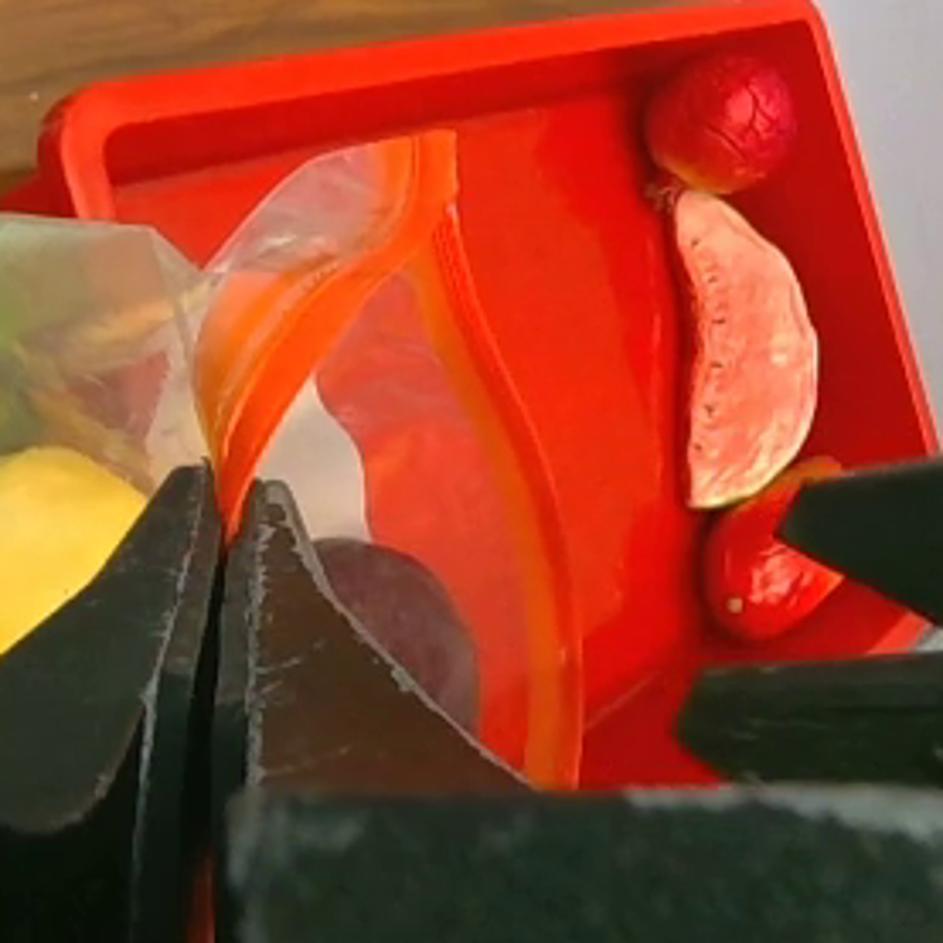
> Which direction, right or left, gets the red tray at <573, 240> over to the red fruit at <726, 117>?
right
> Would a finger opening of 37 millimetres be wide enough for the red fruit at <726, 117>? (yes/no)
No.
